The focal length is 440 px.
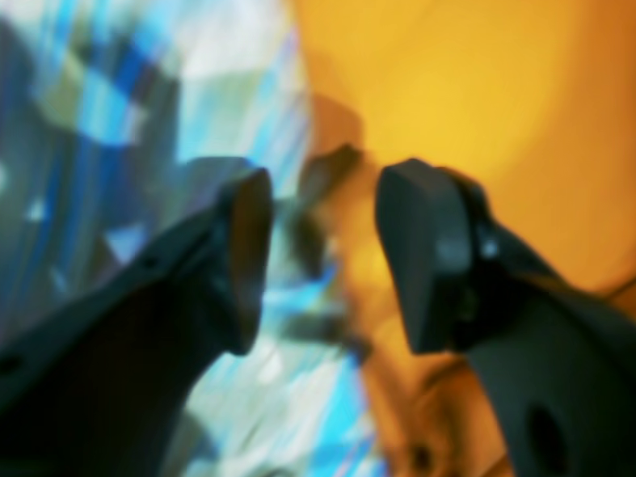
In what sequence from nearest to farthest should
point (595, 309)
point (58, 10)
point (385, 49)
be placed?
1. point (595, 309)
2. point (58, 10)
3. point (385, 49)

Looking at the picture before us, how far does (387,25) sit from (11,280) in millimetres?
129

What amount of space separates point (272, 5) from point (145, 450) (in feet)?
0.363

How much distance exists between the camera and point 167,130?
123 millimetres

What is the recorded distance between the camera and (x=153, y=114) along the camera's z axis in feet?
0.393

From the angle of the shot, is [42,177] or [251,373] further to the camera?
[251,373]

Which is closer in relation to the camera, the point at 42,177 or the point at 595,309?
the point at 595,309

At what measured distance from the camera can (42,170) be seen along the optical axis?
11.6cm

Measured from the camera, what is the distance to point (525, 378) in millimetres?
76

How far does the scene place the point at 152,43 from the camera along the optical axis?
0.374 ft

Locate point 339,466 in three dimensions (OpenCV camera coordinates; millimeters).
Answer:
(9, 96, 189)

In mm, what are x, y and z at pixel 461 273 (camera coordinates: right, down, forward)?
(27, 7, 81)

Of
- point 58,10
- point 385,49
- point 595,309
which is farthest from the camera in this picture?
point 385,49

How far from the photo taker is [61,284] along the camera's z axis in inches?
4.96

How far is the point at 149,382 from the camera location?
0.259 ft

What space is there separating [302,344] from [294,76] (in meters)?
0.092

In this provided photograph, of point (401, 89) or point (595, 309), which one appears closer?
point (595, 309)

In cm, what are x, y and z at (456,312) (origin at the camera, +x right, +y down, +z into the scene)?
(2.8, 1.5, 8.6)

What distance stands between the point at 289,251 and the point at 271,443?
0.078m

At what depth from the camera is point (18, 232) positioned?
119 mm

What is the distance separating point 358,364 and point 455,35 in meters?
0.126

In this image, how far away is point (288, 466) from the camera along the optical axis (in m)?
0.178

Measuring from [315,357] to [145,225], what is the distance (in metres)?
0.077
